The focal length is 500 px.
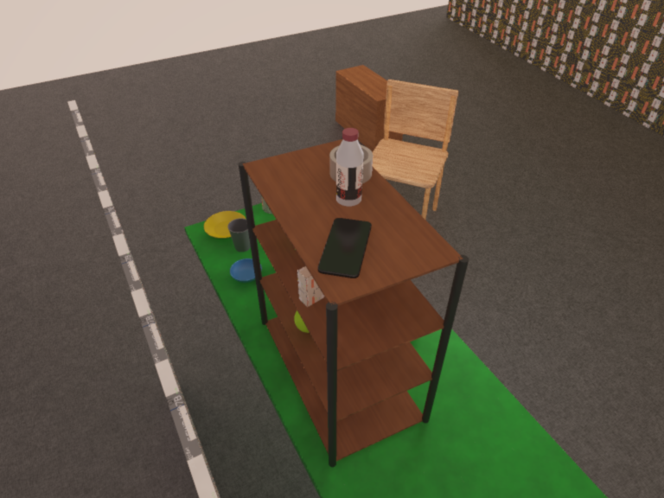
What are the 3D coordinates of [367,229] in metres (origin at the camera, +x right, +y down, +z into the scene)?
(0.067, -0.037, 0.963)

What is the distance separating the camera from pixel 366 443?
1.244 meters

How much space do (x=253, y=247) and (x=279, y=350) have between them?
1.094ft

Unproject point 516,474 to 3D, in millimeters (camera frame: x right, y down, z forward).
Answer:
(439, 536, 1193)

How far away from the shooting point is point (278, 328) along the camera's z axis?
1.512 meters

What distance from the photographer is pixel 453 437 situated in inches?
49.67

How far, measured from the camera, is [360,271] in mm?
882

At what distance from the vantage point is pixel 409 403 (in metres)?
1.326

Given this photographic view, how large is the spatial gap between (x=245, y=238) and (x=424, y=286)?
1441 mm

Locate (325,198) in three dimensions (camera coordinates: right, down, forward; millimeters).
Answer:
(-14, -107, 1052)

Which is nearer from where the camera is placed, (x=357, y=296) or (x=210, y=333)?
(x=357, y=296)

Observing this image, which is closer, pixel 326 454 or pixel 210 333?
pixel 326 454

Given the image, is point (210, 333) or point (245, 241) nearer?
point (245, 241)

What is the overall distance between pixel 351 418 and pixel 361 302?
15.10 inches

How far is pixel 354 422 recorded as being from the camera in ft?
4.216

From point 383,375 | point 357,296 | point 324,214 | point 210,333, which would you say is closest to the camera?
point 357,296

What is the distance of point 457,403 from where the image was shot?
4.369 feet

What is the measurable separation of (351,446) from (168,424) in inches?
51.79

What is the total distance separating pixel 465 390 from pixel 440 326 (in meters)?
0.417

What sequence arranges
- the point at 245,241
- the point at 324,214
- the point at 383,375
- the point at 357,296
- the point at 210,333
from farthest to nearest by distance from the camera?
the point at 210,333 > the point at 245,241 > the point at 383,375 > the point at 324,214 > the point at 357,296

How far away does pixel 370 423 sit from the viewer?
4.211 feet

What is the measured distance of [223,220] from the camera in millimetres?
1902

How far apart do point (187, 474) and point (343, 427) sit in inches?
44.64
